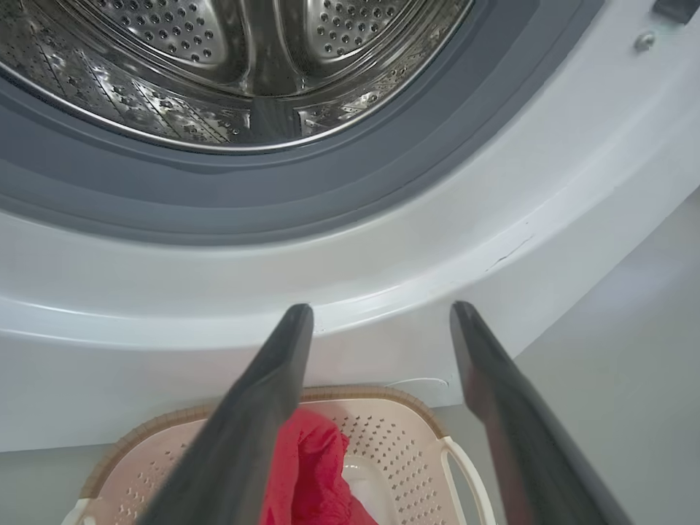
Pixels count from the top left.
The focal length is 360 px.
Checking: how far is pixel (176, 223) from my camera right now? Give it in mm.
Approximately 202 mm
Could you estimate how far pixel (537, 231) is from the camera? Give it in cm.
Approximately 22 cm
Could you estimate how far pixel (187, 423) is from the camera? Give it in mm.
Approximately 313 mm
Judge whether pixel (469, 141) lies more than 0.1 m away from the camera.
Yes
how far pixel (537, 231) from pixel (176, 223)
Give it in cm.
Approximately 22 cm
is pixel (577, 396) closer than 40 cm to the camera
No
